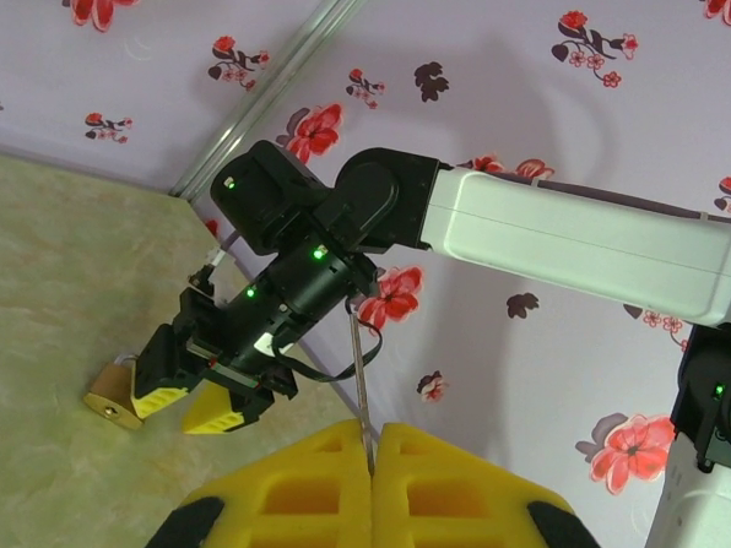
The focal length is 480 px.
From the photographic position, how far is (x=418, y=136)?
0.686m

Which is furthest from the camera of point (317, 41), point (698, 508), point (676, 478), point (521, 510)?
point (317, 41)

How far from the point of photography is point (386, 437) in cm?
8.4

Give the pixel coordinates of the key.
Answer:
[359,380]

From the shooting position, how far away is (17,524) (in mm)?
276

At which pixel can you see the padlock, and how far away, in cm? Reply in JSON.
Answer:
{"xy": [108, 399], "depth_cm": 36.0}

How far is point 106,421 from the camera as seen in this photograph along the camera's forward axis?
367 millimetres

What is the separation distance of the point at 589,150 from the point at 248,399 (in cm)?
51.5

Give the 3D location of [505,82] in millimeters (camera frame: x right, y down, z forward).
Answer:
(190, -259, 647)

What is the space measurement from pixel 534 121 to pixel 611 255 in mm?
423

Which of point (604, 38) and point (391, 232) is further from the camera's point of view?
point (604, 38)

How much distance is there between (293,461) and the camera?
0.075m

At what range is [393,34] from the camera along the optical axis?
2.293 ft

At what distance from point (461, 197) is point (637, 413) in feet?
1.493

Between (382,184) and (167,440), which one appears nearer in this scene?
(382,184)

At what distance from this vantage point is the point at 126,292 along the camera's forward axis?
496 millimetres

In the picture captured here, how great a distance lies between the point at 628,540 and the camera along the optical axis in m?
0.582

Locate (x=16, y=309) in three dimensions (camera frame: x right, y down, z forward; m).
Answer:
(-0.278, 0.028, 0.382)

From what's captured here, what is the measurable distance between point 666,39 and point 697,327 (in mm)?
457
